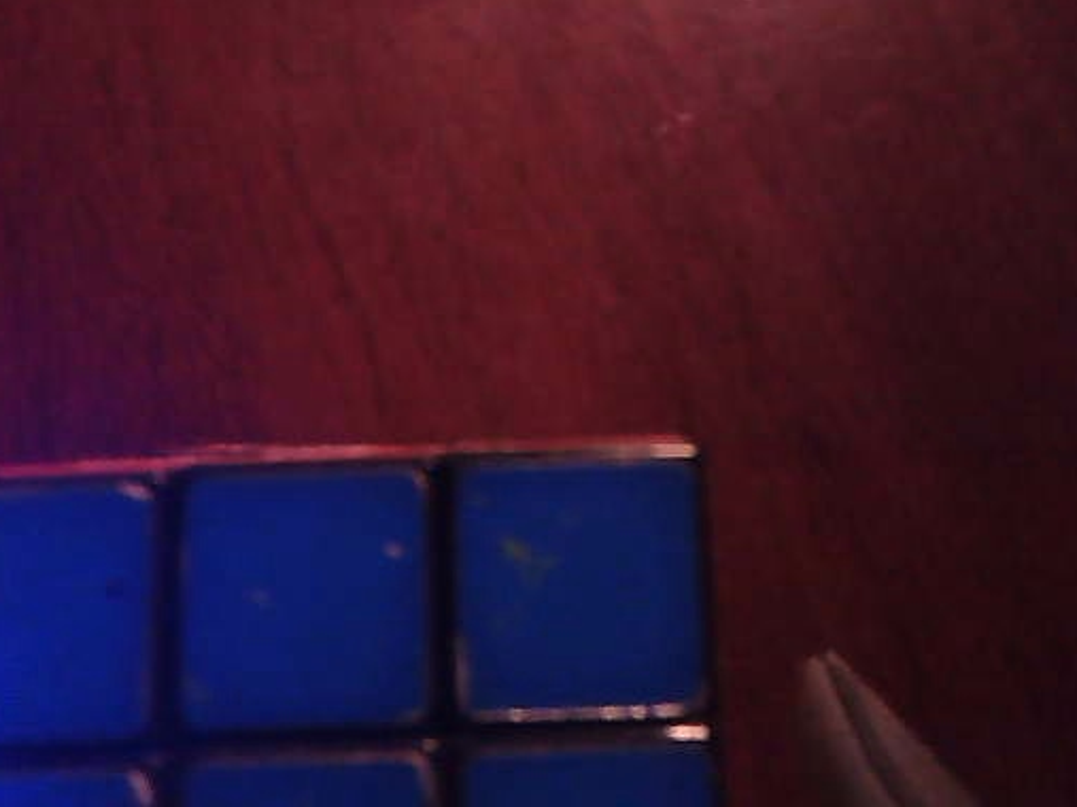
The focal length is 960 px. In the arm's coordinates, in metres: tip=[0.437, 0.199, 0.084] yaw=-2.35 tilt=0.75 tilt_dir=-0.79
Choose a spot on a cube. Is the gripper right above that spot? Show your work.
Cube: at (30, 574)
Where the gripper would land: (435, 670)
Error right in the picture ≈ -0.025 m
Error up in the picture ≈ 0.011 m
Picture right, in the arm's axes = (cos(yaw), sin(yaw)) = (cos(-2.35), sin(-2.35)) = (-0.703, -0.711)
Picture up, in the arm's axes = (-sin(yaw), cos(yaw)) = (0.711, -0.703)
Move = error right · picture right + error up · picture up = -0.025 · (-0.703, -0.711) + 0.011 · (0.711, -0.703) = (0.025, 0.010) m
Goal = tip + move = (0.437, 0.199) + (0.025, 0.010) = (0.462, 0.209) m
Distance to move = √(0.025² + 0.010²) = 0.027 m
Lined up (within 0.02 m)? 0.027 ≥ 0.02, so no
